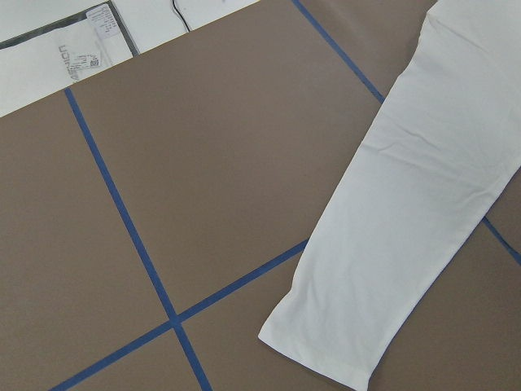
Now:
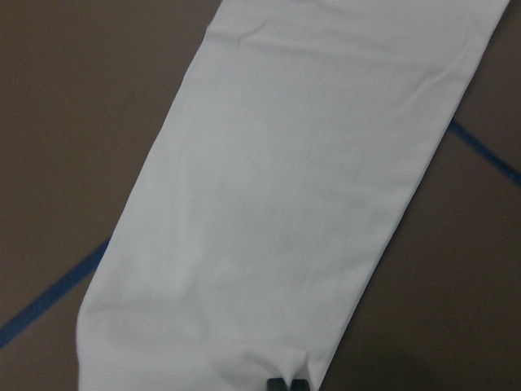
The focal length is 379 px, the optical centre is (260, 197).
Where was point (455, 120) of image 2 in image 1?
[486, 217]
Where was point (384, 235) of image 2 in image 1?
[439, 267]
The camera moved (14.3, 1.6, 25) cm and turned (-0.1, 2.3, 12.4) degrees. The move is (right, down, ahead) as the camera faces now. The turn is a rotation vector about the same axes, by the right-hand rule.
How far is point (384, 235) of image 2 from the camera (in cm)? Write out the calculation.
Match in image 1: (439, 267)
Lens distortion: small
With the camera's turn undone = (439, 267) rotated by (0.1, -2.3, -12.4) degrees = (431, 227)
Shift in x = 431 − 384 = 47 px
Pixels from centre = 431 − 260 = 171 px
Depth = (focal length × move right − pixels from centre × move ahead) ÷ shift = (379 × 14.3 − 171 × 25) ÷ 47 = (5419.7 − 4275) ÷ 47 = 1144.7 ÷ 47 = 24.4 cm
